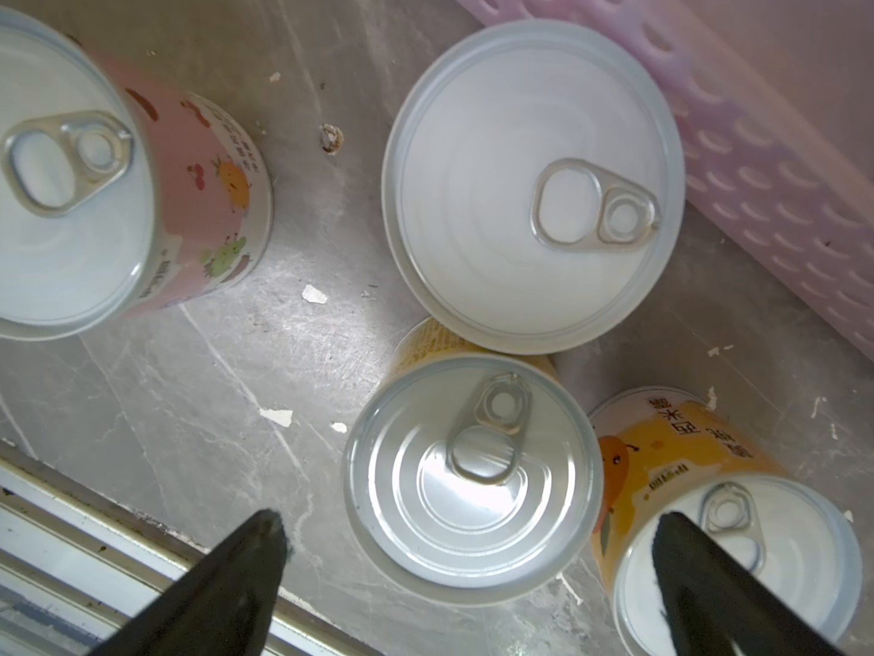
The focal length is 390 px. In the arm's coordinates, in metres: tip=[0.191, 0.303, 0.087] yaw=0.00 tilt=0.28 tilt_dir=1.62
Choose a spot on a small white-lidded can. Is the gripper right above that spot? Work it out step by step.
Small white-lidded can: pixel (471, 467)
Spot straight below the gripper: (465, 476)
Offset right in the picture ≈ 0.002 m
Offset up in the picture ≈ 0.003 m
Picture right, in the arm's axes = (cos(yaw), sin(yaw)) = (cos(0.00), sin(0.00)) = (1.000, 0.000)
Picture up, in the arm's axes = (-sin(yaw), cos(yaw)) = (0.000, 1.000)
Move = offset right · picture right + offset up · picture up = 0.002 · (1.000, 0.000) + 0.003 · (0.000, 1.000) = (0.002, 0.003) m
Target = tip + move = (0.191, 0.303) + (0.002, 0.003) = (0.193, 0.306) m
Length of the move = √(0.002² + 0.003²) = 0.004 m
Lined up (within 0.02 m)? 0.004 < 0.02, so yes
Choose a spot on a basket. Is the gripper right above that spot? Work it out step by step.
Basket: pixel (774, 185)
Spot straight below the gripper: (465, 476)
Offset right in the picture ≈ 0.073 m
Offset up in the picture ≈ 0.077 m
Picture right, in the arm's axes = (cos(yaw), sin(yaw)) = (cos(0.00), sin(0.00)) = (1.000, 0.000)
Picture up, in the arm's axes = (-sin(yaw), cos(yaw)) = (0.000, 1.000)
Move = offset right · picture right + offset up · picture up = 0.073 · (1.000, 0.000) + 0.077 · (0.000, 1.000) = (0.073, 0.077) m
Target = tip + move = (0.191, 0.303) + (0.073, 0.077) = (0.264, 0.380) m
Length of the move = √(0.073² + 0.077²) = 0.106 m
Lined up (within 0.02 m)? 0.106 ≥ 0.02, so no
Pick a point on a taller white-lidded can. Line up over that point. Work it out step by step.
Taller white-lidded can: pixel (533, 161)
Spot straight below the gripper: (465, 476)
Offset right in the picture ≈ 0.017 m
Offset up in the picture ≈ 0.084 m
Picture right, in the arm's axes = (cos(yaw), sin(yaw)) = (cos(0.00), sin(0.00)) = (1.000, 0.000)
Picture up, in the arm's axes = (-sin(yaw), cos(yaw)) = (0.000, 1.000)
Move = offset right · picture right + offset up · picture up = 0.017 · (1.000, 0.000) + 0.084 · (0.000, 1.000) = (0.017, 0.084) m
Target = tip + move = (0.191, 0.303) + (0.017, 0.084) = (0.208, 0.387) m
Length of the move = √(0.017² + 0.084²) = 0.086 m
Lined up already (within 0.02 m)? 0.086 ≥ 0.02, so no
